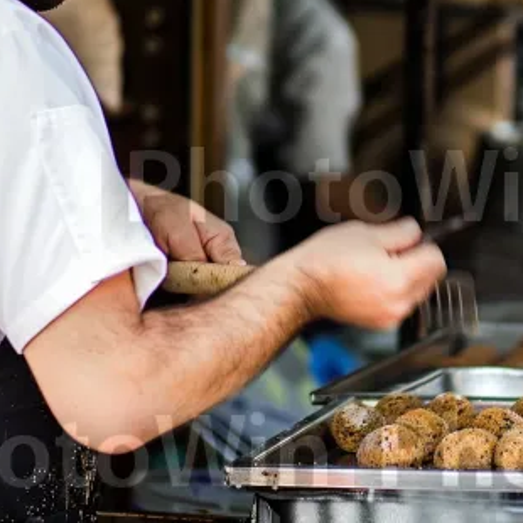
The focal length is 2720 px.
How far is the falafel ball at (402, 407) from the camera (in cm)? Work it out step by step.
Endpoints: (382, 418), (420, 398)
Actual size ≈ 3.7 cm
Size in pixels = √((420 − 382)² + (418 − 398)²) = 43 px
Distance = focal length × actual size ÷ size in pixels = 2720 × 3.7 ÷ 43 = 234.0 cm
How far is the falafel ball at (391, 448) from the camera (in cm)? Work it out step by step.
Endpoints: (357, 449), (427, 448)
Actual size ≈ 5.5 cm
Size in pixels = √((427 − 357)² + (449 − 448)²) = 70 px
Distance = focal length × actual size ÷ size in pixels = 2720 × 5.5 ÷ 70 = 213.7 cm
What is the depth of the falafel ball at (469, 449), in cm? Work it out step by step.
Endpoints: (435, 449), (495, 449)
Actual size ≈ 4.7 cm
Size in pixels = 495 − 435 = 60 px
Distance = focal length × actual size ÷ size in pixels = 2720 × 4.7 ÷ 60 = 213.1 cm
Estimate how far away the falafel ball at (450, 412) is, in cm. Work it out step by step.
Endpoints: (440, 394), (468, 427)
Actual size ≈ 3.6 cm
Size in pixels = √((468 − 440)² + (427 − 394)²) = 43 px
Distance = focal length × actual size ÷ size in pixels = 2720 × 3.6 ÷ 43 = 227.7 cm
